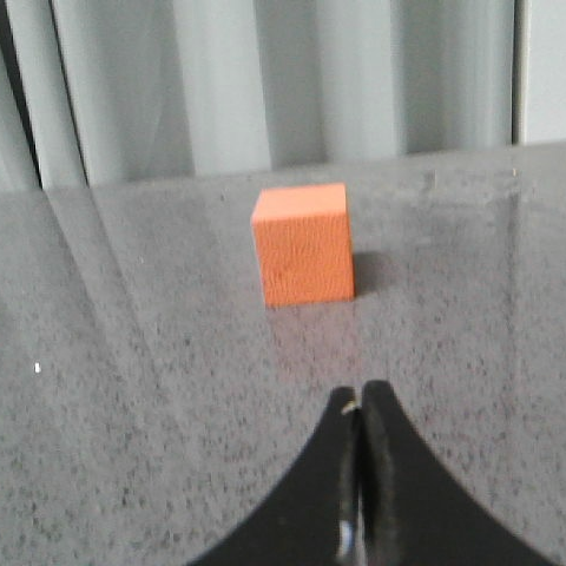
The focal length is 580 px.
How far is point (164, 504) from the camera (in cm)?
22.7
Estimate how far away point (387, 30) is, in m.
0.665
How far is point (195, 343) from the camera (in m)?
0.340
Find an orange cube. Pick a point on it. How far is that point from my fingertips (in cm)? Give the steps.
Where the fingertips would meet: at (373, 428), depth ~ 11.7 cm
Orange cube: at (300, 223), depth ~ 35.5 cm
Ahead = object depth - fingertip depth = 35.5 - 11.7 = 23.8 cm
Right of the fingertips ~ -3.9 cm
Down from the fingertips ~ -6.0 cm
Total distance = sqrt(ahead**2 + right**2 + down**2) = sqrt(23.8**2 + (-3.9)**2 + (-6.0)**2) = 24.9 cm
